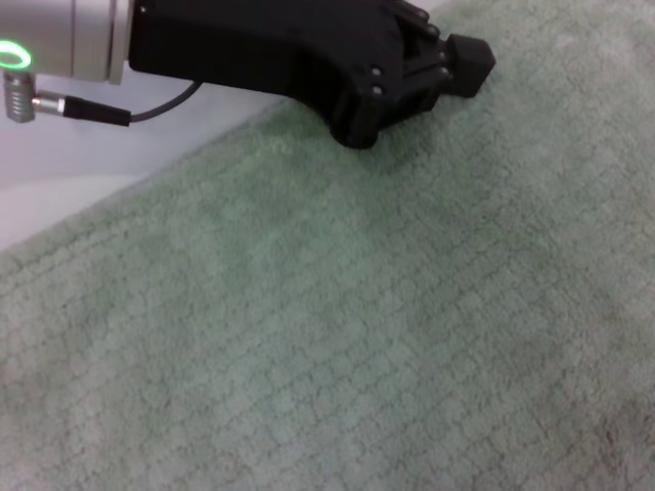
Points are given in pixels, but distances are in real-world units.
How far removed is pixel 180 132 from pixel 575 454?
20.6cm

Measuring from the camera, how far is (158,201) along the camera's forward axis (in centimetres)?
25.9

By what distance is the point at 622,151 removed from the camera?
25.3 cm

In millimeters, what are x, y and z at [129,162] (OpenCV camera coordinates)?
(-91, -38, 276)

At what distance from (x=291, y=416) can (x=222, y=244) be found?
0.243ft

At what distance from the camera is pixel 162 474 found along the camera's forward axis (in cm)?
21.7

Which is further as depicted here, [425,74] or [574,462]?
[425,74]

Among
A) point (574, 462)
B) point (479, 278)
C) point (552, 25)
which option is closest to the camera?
point (574, 462)

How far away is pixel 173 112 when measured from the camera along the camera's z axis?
28.5cm

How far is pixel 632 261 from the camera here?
234mm

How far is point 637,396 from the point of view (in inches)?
8.48

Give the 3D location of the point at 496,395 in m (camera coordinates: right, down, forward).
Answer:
(0.057, 0.052, 0.219)

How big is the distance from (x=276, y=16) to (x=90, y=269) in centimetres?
12.2

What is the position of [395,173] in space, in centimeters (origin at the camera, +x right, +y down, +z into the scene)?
(2.5, -3.1, 25.8)

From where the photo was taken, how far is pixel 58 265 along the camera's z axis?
24.8 centimetres

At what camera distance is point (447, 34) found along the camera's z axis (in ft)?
0.940

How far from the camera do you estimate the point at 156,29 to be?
217 mm

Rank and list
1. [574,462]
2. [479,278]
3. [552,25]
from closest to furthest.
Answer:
1. [574,462]
2. [479,278]
3. [552,25]

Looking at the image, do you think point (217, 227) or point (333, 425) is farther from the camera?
point (217, 227)

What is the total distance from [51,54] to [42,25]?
0.011m

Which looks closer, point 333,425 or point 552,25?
point 333,425

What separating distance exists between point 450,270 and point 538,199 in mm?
46

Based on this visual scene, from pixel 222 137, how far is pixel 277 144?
26 millimetres
